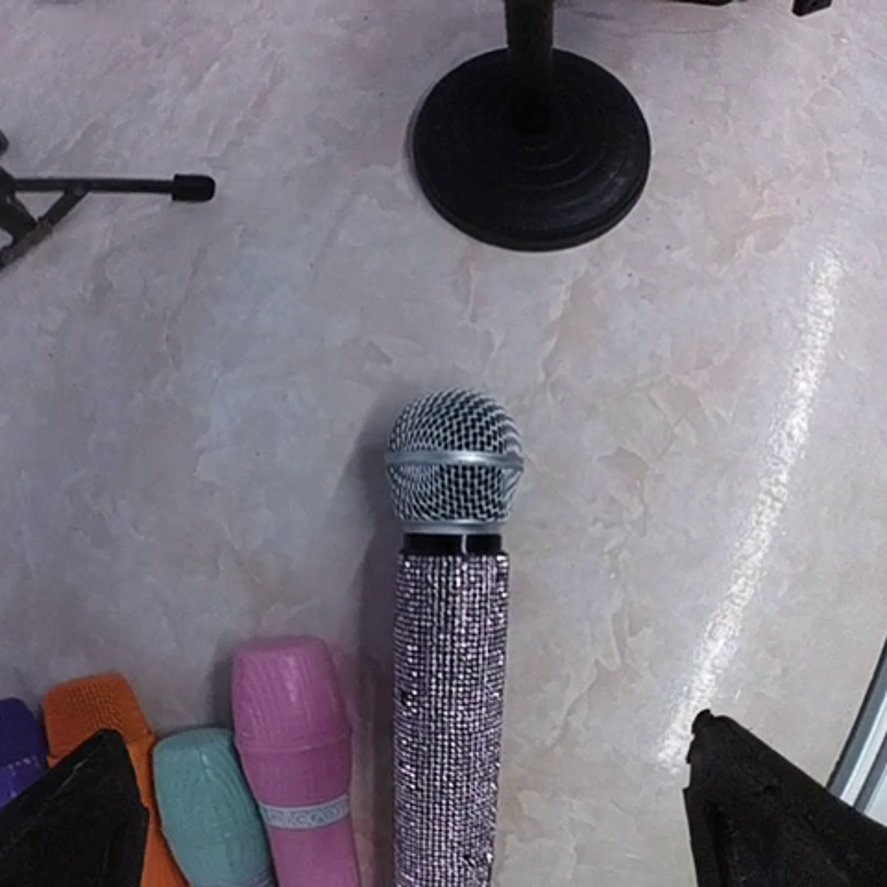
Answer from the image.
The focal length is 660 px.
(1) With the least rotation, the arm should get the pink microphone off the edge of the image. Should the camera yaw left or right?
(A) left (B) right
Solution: (B) right
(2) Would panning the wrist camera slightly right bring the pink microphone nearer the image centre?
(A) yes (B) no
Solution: (B) no
